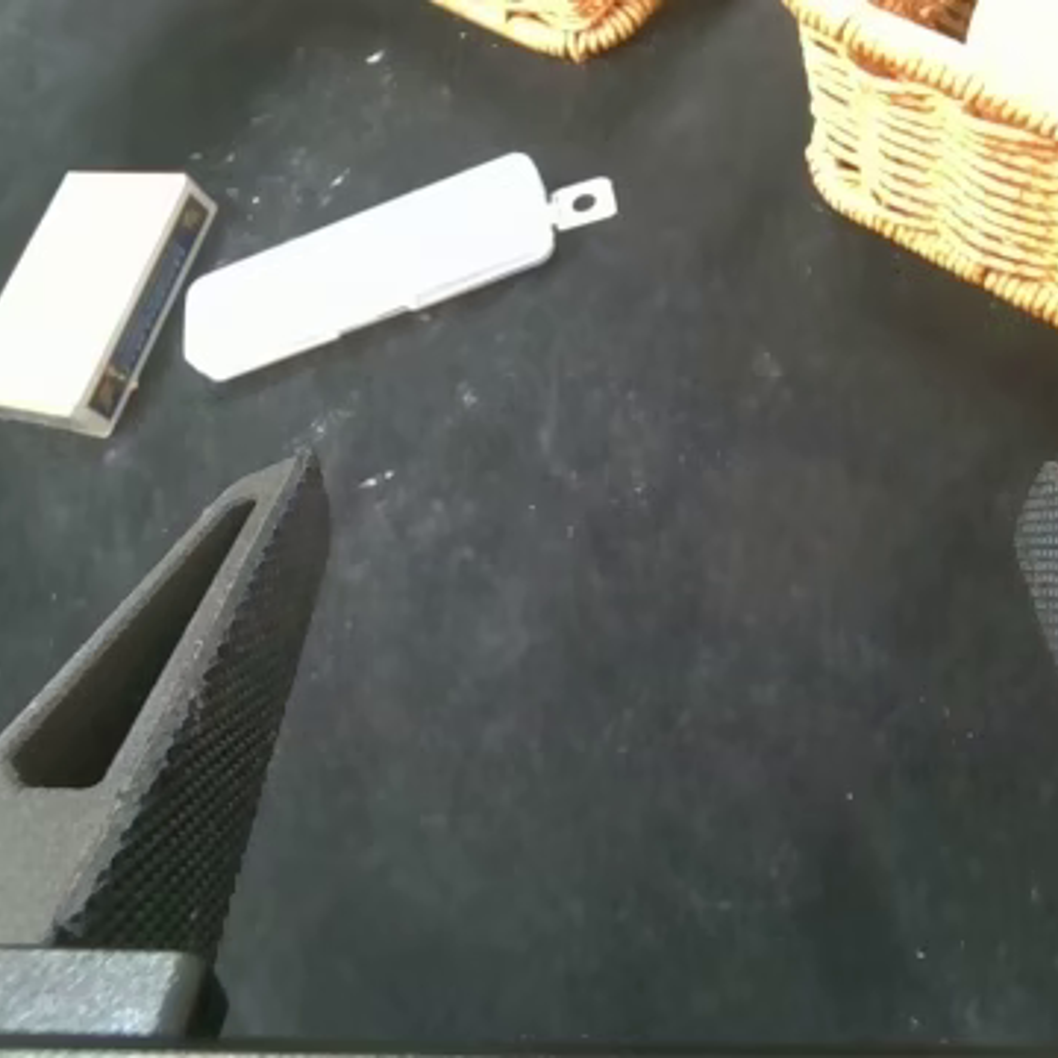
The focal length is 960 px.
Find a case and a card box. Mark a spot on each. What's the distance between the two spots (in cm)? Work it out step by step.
Case: at (374, 265), depth ~ 30.1 cm
Card box: at (80, 301), depth ~ 32.9 cm
Offset in the image plane ~ 10.9 cm
Depth offset = 32.9 - 30.1 = 2.8 cm
Total distance = sqrt(offset in the image plane**2 + depth offset**2) = sqrt(10.9**2 + 2.8**2) = 11.3 cm
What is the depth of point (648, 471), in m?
0.253
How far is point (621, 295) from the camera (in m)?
0.277
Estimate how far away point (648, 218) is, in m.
0.285
